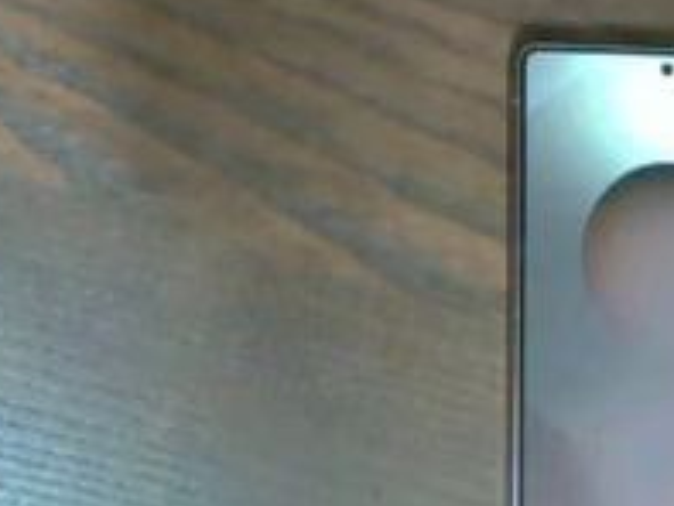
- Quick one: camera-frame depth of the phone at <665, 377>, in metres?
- 0.276 metres
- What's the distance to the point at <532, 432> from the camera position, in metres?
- 0.269 metres
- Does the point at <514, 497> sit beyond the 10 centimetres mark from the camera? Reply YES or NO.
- YES
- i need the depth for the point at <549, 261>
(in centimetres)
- 26.7 centimetres
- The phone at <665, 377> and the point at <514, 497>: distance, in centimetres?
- 4.8 centimetres
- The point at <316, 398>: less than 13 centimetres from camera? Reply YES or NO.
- NO
